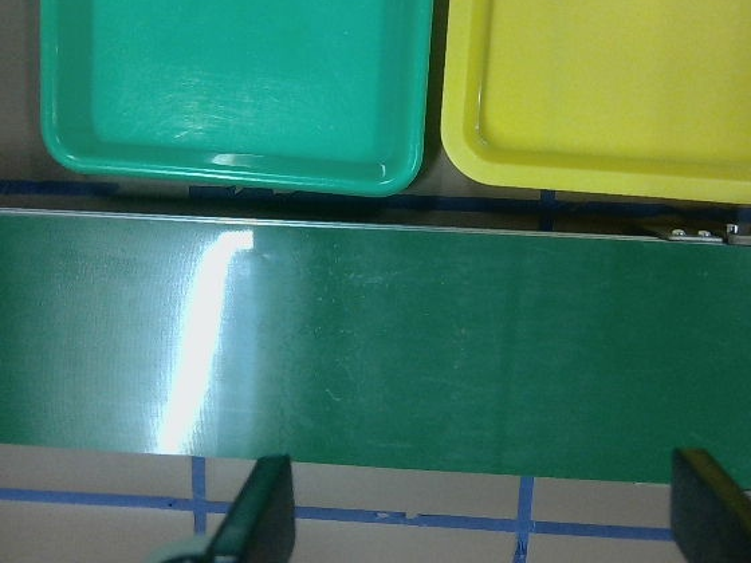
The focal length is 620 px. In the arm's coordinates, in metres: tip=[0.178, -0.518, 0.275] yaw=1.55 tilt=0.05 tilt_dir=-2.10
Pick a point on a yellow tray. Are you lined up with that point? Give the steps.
Yellow tray: pixel (672, 59)
Going straight down, the gripper lands at: (469, 307)
Error right in the picture ≈ 0.136 m
Error up in the picture ≈ 0.152 m
Picture right, in the arm's axes = (cos(yaw), sin(yaw)) = (cos(1.55), sin(1.55)) = (0.021, 1.000)
Picture up, in the arm's axes = (-sin(yaw), cos(yaw)) = (-1.000, 0.021)
Move = error right × picture right + error up × picture up = 0.136 × (0.021, 1.000) + 0.152 × (-1.000, 0.021) = (-0.149, 0.139) m
Goal = tip + move = (0.178, -0.518) + (-0.149, 0.139) = (0.029, -0.379) m
Length of the move = √((-0.149)² + 0.139²) = 0.204 m
Lined up (within 0.02 m)? 0.204 ≥ 0.02, so no
